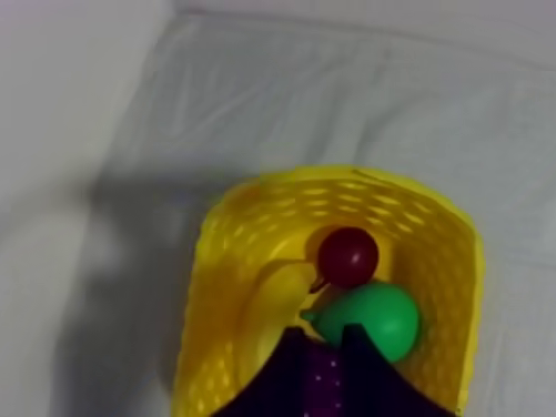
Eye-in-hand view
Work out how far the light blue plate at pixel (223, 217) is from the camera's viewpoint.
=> This image doesn't seem to have a light blue plate in it.
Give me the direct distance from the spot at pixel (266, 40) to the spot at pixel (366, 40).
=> Around 114 millimeters.
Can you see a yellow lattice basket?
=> Yes.
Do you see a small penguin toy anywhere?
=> No.
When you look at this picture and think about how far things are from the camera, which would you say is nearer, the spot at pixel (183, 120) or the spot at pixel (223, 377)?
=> The spot at pixel (223, 377).
